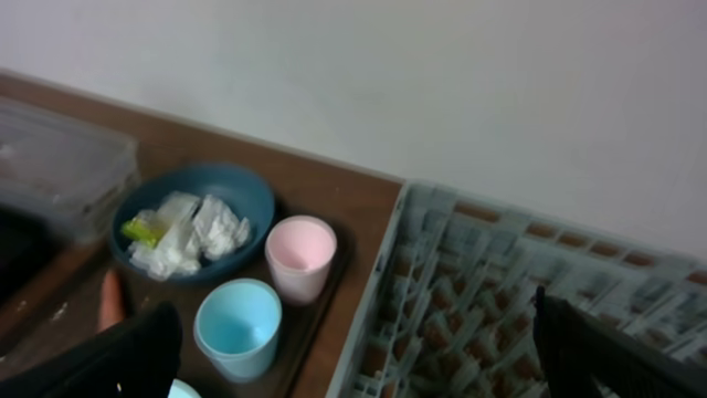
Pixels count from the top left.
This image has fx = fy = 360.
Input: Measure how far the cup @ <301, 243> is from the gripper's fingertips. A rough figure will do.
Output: 34 centimetres.
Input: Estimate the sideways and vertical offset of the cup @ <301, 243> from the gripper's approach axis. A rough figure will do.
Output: 6 centimetres left / 16 centimetres down.
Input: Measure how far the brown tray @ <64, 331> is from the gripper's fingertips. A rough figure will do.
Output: 44 centimetres.
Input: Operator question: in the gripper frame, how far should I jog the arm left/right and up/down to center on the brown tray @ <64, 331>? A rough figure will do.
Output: 31 centimetres left / 22 centimetres down.
